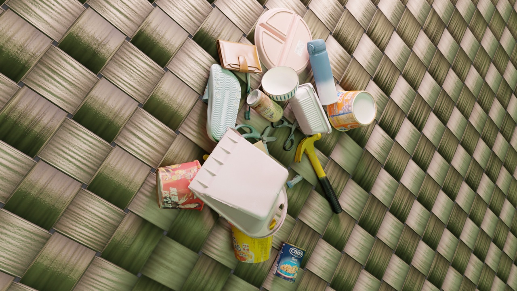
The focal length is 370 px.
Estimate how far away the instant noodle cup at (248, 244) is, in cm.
109.5
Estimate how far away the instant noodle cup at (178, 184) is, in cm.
98.0
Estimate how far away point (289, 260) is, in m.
1.150
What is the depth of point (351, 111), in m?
1.253
